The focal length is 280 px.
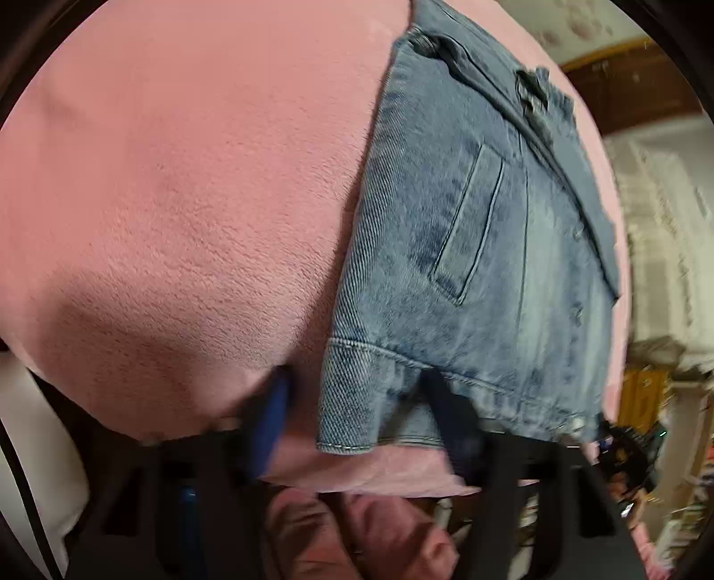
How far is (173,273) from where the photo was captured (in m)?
0.074

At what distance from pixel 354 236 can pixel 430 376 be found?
6.3cm

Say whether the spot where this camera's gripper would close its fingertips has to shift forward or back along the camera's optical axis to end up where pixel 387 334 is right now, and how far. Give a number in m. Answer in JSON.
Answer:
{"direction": "back", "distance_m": 0.027}

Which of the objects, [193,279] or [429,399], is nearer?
[193,279]

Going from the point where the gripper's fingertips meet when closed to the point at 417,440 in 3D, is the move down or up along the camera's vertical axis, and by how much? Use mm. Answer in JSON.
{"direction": "down", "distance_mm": 26}

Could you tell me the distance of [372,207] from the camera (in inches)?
4.11

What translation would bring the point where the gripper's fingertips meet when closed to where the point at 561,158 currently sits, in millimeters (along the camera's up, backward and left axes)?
(202, -88, -237)

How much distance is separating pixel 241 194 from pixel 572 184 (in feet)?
1.123

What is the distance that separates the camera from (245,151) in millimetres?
82

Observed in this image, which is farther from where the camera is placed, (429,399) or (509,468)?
(429,399)

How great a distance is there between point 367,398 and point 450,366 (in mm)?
49

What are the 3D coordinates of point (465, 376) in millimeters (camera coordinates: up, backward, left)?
(-37, -129, -55)

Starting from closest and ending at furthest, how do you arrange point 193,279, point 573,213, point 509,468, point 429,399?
point 509,468 → point 193,279 → point 429,399 → point 573,213

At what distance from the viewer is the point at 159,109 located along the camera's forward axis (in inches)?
2.58

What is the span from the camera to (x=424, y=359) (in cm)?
11.4

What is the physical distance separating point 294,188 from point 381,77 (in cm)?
9.0

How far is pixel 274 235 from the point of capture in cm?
8.9

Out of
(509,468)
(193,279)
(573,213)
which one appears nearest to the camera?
(509,468)

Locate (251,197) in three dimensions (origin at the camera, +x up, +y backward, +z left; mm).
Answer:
(36, -84, 36)

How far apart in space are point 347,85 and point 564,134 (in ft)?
1.176

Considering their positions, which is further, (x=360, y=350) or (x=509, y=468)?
(x=360, y=350)

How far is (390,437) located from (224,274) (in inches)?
3.58

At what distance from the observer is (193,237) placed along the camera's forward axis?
76 mm

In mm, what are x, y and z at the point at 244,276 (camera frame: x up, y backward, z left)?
(9, -85, 36)

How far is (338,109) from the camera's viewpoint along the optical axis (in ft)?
0.328

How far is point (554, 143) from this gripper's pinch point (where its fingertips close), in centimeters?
33.0

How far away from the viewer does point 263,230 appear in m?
0.087
